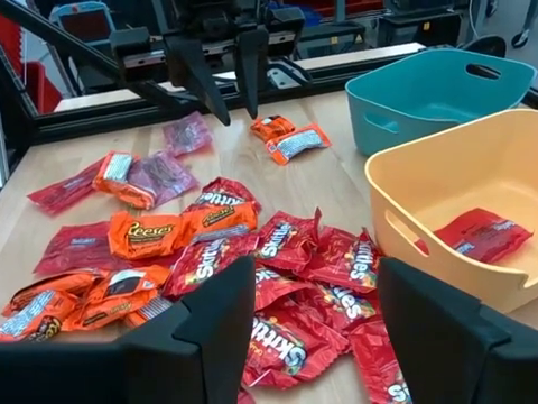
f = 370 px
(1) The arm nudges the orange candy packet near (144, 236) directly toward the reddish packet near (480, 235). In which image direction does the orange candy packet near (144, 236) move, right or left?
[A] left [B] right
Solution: [B]
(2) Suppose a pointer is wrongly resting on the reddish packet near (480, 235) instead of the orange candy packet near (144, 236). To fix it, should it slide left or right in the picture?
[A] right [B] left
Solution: [B]
